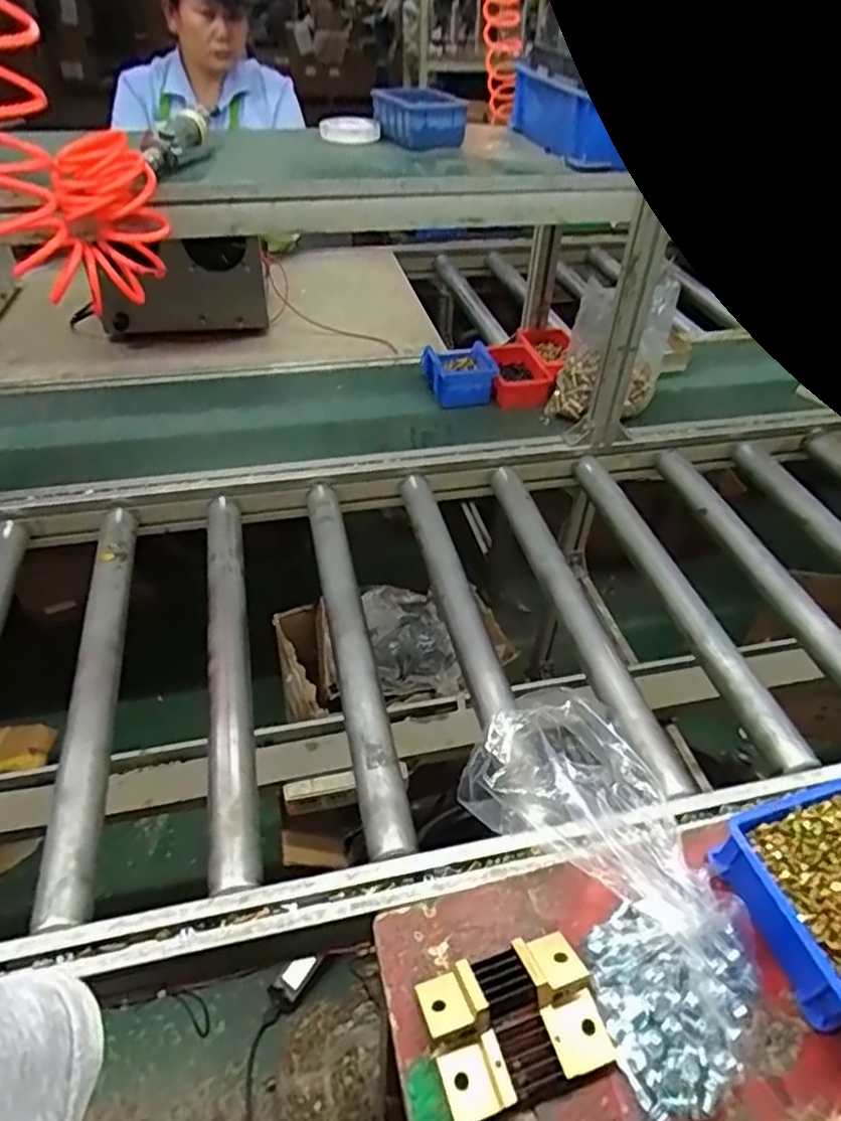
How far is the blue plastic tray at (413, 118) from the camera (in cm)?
99.2
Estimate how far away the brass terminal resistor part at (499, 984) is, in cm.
51.2
